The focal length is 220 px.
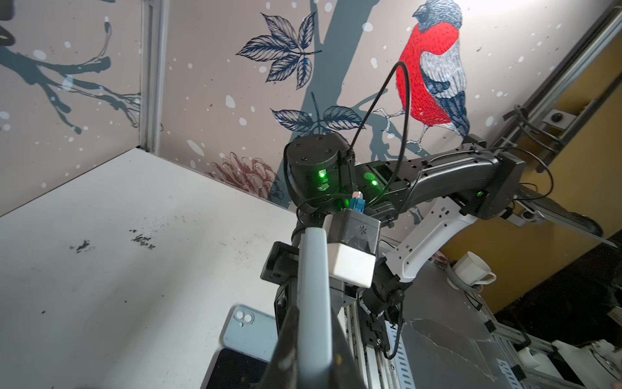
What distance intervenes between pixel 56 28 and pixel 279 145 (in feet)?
1.62

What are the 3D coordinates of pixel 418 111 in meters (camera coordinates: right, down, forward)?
(0.310, -0.209, 0.625)

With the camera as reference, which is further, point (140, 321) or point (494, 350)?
point (494, 350)

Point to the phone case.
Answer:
[313, 286]

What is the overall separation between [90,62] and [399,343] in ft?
3.04

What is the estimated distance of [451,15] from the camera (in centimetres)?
51.3

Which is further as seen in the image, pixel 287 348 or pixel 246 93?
pixel 246 93

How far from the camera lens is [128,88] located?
59.0cm

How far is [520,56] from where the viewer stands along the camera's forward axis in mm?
555

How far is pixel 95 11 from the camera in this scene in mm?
441

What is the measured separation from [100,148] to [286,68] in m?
0.53

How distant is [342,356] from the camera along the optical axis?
0.214ft

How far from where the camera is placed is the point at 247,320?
0.44m

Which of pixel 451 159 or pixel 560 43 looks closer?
pixel 451 159

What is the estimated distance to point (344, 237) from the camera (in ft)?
0.48

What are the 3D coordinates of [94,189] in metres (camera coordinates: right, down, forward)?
(-0.502, 0.001, 0.510)

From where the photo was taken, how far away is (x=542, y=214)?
1.800 ft

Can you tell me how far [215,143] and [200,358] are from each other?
556 millimetres
